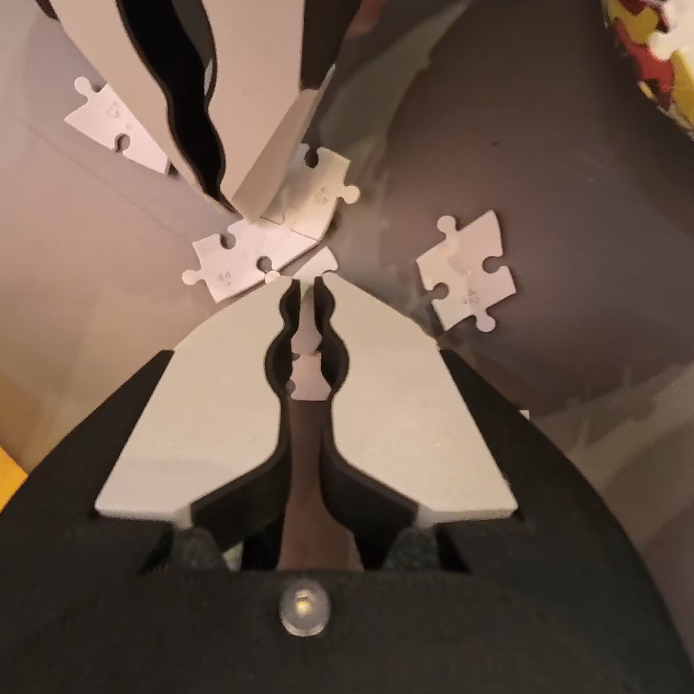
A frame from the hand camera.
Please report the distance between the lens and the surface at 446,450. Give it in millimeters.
Its depth is about 76 mm.
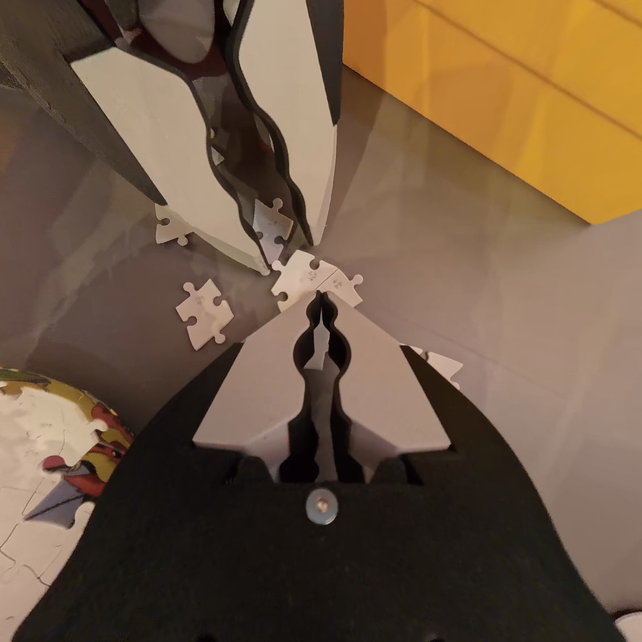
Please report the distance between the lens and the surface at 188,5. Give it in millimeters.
Its depth is about 86 mm.
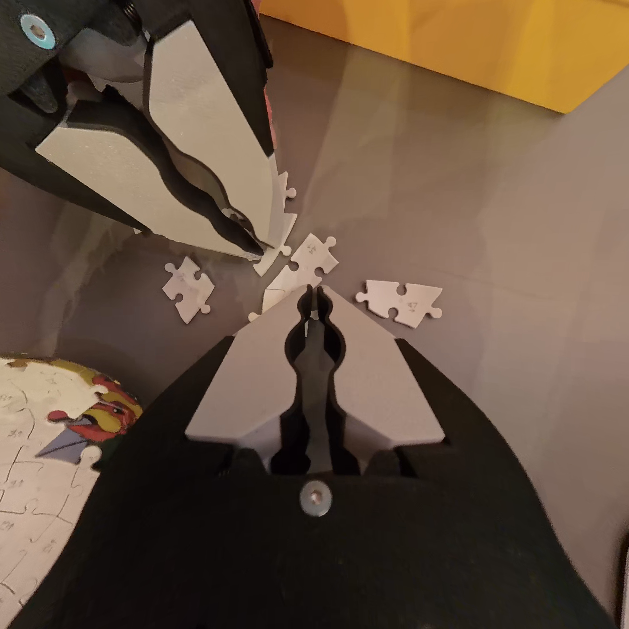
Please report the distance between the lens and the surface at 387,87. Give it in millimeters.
Its depth is about 157 mm.
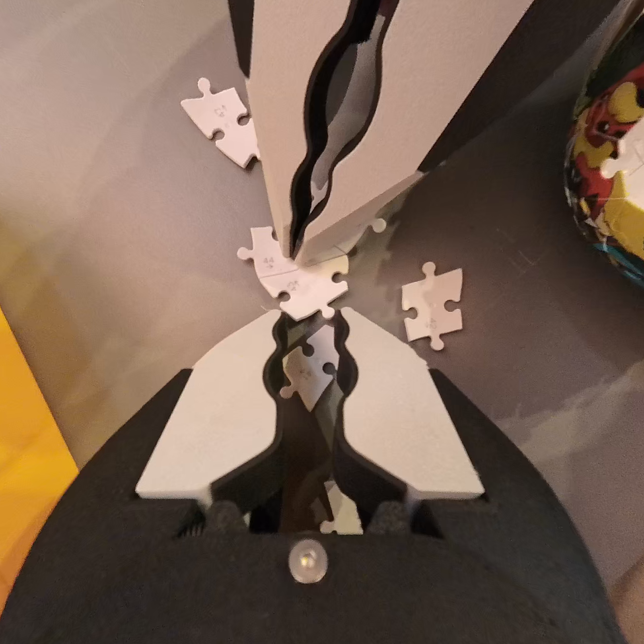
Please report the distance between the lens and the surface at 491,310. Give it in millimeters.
Its depth is about 154 mm.
